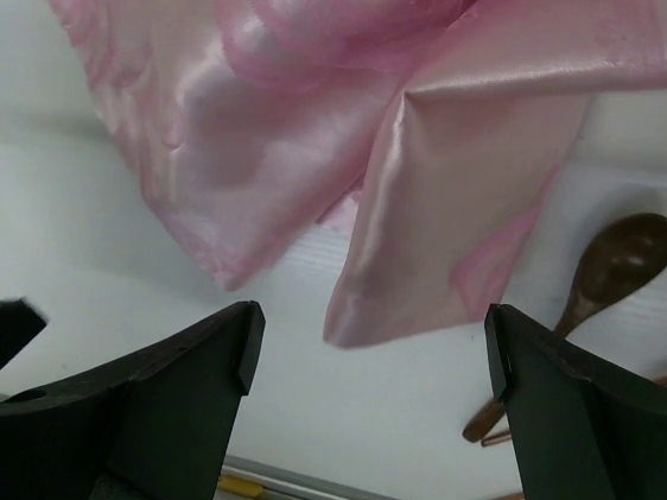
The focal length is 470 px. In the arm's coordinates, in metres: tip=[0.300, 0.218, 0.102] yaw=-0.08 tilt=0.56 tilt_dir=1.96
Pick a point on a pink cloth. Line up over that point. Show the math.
Pink cloth: at (256, 96)
Where the gripper would land: (385, 294)
Gap right in the picture ~ -0.060 m
Gap up in the picture ~ 0.063 m
Picture right, in the arm's axes = (cos(yaw), sin(yaw)) = (cos(-0.08), sin(-0.08)) = (0.997, -0.080)
Picture up, in the arm's axes = (-sin(yaw), cos(yaw)) = (0.080, 0.997)
Move = gap right * picture right + gap up * picture up = -0.060 * (0.997, -0.080) + 0.063 * (0.080, 0.997) = (-0.055, 0.068) m
New position = tip + move = (0.300, 0.218) + (-0.055, 0.068) = (0.245, 0.286) m
Distance to move = sqrt((-0.055)**2 + 0.068**2) = 0.087 m
Lined up before the move (within 0.02 m)? 0.087 >= 0.02, so no
